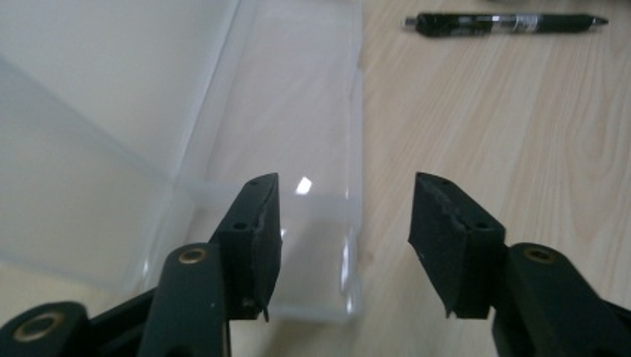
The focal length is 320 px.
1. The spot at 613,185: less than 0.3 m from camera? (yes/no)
yes
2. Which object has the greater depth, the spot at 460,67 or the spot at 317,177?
the spot at 460,67
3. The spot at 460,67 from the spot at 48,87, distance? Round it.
0.23 m
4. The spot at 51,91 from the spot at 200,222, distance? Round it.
0.11 m
